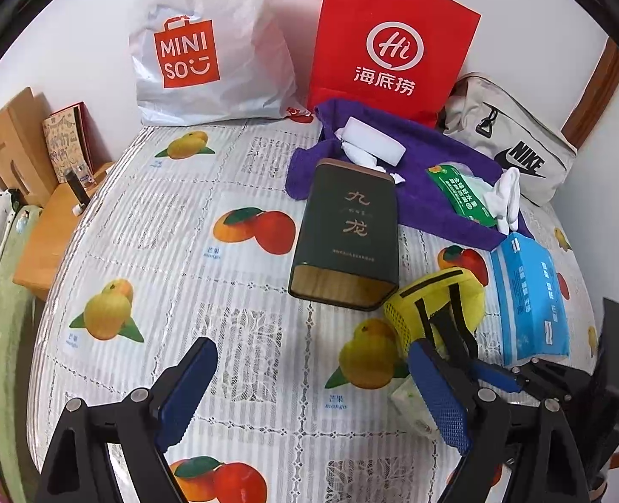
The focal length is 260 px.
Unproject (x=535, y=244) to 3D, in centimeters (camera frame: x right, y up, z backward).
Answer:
(29.0, 1.6, -24.3)

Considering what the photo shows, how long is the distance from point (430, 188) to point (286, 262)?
0.774 feet

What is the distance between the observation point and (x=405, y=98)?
0.356 m

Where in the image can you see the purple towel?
(418, 195)

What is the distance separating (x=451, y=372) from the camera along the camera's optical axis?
7.8 cm

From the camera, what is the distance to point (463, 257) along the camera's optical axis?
0.286 meters

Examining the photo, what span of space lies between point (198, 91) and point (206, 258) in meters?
0.232

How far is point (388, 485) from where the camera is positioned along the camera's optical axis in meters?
0.143

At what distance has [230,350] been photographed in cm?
19.4

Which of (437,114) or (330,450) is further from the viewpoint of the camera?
(437,114)

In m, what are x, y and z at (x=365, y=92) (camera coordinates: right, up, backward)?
(0.090, 0.260, -0.363)

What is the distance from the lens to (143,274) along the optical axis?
0.708 feet

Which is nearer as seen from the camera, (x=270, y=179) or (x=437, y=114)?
(x=270, y=179)

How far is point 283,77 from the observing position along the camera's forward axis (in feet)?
1.066

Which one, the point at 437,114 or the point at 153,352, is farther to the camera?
the point at 437,114

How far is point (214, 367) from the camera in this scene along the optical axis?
10.3cm

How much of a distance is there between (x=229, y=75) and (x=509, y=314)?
447 millimetres

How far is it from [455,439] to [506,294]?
0.271 m
